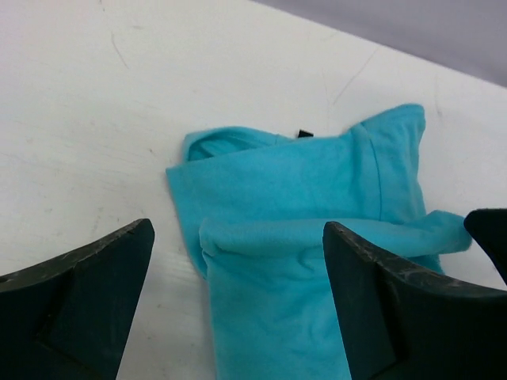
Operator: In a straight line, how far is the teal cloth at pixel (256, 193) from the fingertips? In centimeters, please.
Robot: 9.6 cm.
